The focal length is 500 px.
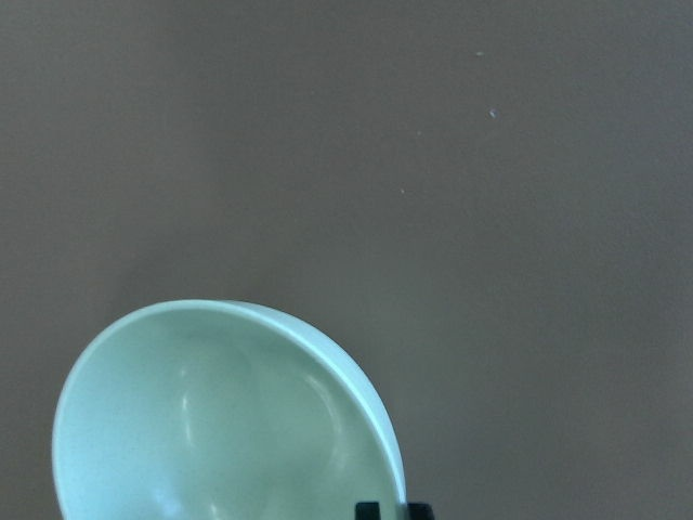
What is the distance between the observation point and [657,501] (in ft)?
0.606

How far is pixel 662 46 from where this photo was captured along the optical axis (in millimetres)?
167

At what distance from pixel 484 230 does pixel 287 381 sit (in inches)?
3.89

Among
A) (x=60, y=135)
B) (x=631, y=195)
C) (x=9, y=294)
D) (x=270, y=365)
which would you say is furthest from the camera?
(x=9, y=294)

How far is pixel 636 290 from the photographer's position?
17.8cm

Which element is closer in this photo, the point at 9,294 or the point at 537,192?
the point at 537,192

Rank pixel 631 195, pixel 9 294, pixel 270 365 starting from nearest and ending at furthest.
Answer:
pixel 631 195, pixel 270 365, pixel 9 294

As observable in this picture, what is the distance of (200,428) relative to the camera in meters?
0.205

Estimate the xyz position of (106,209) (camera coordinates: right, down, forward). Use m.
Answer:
(-0.114, -0.023, 0.238)

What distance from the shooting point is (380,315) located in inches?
8.12

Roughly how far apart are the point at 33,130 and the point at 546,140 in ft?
0.774

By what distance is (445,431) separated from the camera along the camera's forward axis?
0.204m

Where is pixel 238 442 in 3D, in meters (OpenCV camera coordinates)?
(-0.045, 0.076, 0.207)

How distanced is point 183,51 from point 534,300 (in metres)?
0.179

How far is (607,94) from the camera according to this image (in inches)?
6.83

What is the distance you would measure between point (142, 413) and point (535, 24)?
0.206 meters

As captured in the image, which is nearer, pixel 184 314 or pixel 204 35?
pixel 184 314

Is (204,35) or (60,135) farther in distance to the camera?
(60,135)

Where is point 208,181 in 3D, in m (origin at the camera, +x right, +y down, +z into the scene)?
(-0.061, -0.034, 0.221)

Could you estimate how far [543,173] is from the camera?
182mm

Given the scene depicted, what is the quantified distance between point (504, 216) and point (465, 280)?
2.8 cm

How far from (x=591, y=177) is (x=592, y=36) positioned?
4.8 centimetres

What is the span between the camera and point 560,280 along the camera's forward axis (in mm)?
185
